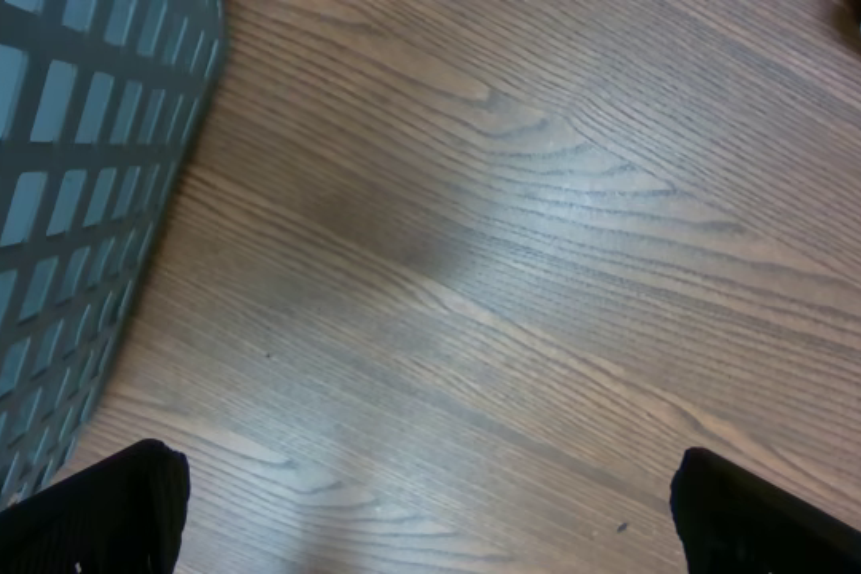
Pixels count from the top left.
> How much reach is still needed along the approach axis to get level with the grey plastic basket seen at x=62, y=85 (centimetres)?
10.1cm from the fingertips.
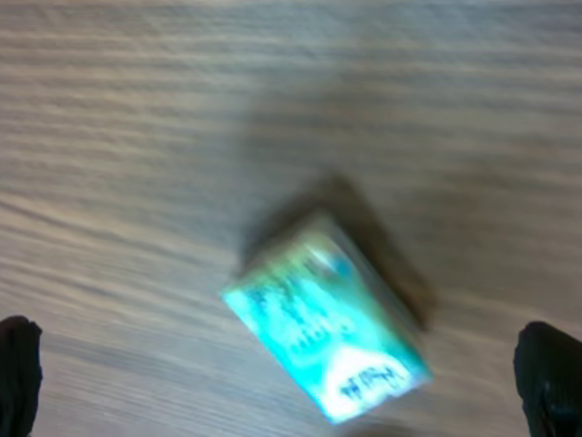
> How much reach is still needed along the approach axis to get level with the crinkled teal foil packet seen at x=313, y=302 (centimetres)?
6.9cm from the fingertips.
